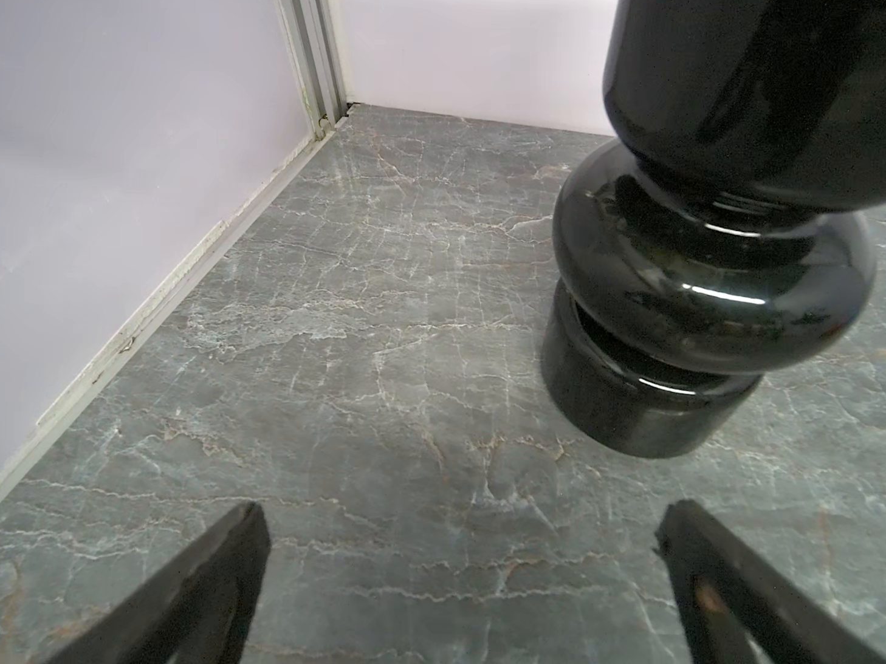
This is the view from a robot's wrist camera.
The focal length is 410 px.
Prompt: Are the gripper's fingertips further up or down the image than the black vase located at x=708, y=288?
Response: down

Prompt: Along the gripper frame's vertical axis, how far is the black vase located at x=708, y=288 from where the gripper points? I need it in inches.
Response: 1.3 inches up

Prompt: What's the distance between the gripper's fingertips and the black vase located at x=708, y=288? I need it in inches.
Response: 3.9 inches

